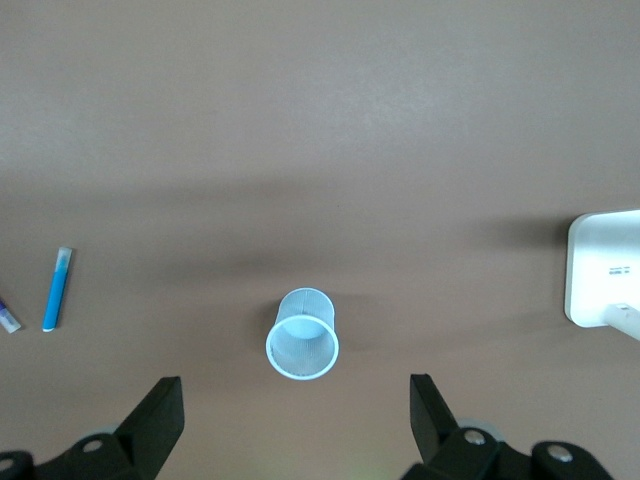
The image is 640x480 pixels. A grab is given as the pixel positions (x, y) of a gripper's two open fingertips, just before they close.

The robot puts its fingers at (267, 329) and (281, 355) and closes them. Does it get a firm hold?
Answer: No

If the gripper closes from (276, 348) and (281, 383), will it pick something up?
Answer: No

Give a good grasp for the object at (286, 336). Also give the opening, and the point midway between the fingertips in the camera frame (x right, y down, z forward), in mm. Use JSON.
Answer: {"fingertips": [[300, 288], [302, 325]], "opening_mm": 51, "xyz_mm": [-26, 84, 496]}

